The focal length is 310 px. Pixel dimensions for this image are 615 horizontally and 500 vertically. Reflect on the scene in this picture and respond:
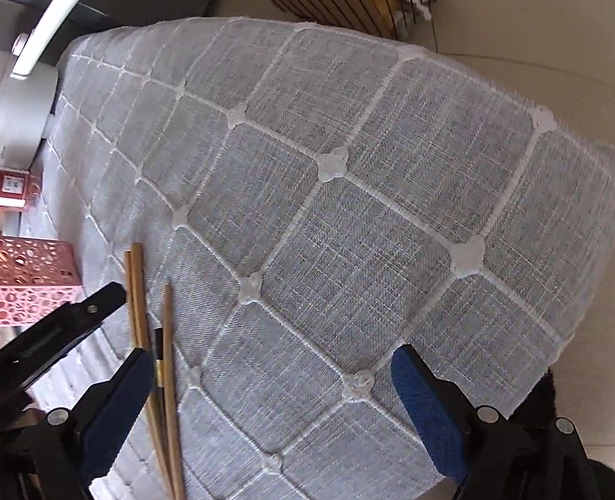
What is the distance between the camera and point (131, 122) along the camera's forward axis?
0.227 m

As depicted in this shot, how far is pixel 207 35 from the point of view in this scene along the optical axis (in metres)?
0.189

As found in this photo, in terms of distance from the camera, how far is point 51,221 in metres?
0.307

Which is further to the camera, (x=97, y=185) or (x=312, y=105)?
(x=97, y=185)

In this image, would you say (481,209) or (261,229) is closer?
(481,209)

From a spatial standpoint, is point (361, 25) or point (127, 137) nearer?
point (127, 137)

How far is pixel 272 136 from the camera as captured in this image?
0.507ft

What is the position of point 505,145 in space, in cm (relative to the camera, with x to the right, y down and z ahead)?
(8.3, -4.4, 10.5)

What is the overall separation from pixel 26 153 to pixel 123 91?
0.277 m

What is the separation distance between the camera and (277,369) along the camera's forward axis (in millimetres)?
145

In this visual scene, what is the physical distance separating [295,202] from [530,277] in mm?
109

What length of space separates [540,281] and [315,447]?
12.8 cm

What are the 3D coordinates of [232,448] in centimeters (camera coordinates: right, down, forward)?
(-4.2, 11.9, 15.6)

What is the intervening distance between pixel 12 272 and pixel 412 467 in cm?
34.4

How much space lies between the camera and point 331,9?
382mm

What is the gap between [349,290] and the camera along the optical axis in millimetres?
132

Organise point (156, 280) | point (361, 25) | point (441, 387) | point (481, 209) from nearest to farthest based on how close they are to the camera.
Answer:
point (441, 387) → point (481, 209) → point (156, 280) → point (361, 25)

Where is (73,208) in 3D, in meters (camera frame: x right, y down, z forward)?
(-0.259, -0.051, 0.274)

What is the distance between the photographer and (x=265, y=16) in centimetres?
54.6

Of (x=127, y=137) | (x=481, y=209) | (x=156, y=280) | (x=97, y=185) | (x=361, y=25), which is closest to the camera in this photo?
(x=481, y=209)

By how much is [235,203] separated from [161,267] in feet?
0.247

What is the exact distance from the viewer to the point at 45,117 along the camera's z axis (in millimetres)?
327

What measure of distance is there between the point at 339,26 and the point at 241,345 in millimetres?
531
